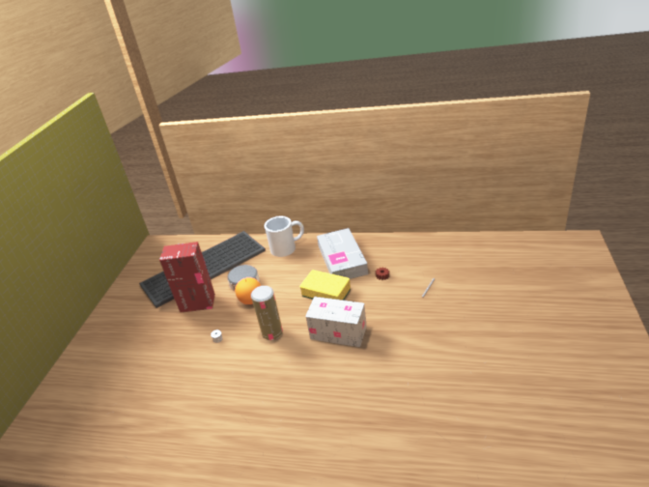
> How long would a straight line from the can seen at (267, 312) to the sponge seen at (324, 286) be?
Roughly 0.20m.
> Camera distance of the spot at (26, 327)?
Somewhere near 1.14m.
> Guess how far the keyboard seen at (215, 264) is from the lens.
1.46m from the camera.
